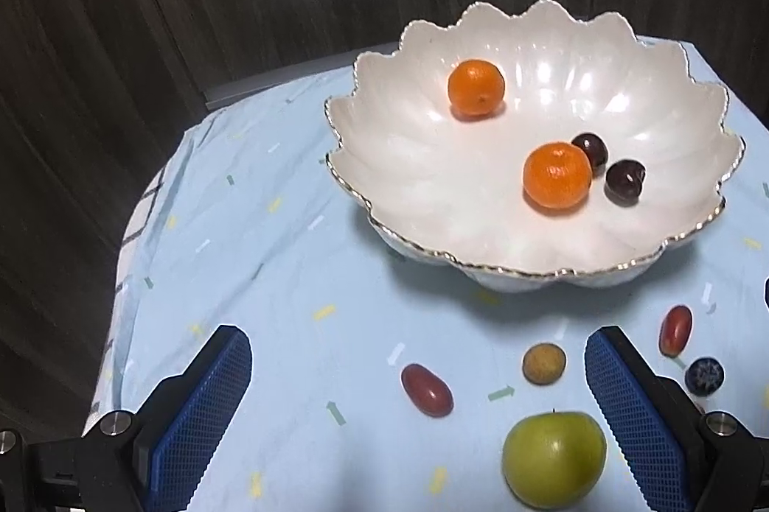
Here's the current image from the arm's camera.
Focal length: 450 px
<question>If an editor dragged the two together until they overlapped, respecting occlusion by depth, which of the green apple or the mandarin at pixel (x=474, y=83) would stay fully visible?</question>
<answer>The green apple</answer>
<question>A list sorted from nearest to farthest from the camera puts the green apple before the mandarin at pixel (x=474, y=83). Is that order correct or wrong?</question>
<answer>Correct</answer>
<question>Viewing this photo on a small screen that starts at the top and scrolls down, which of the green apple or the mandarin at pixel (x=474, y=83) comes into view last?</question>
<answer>The green apple</answer>
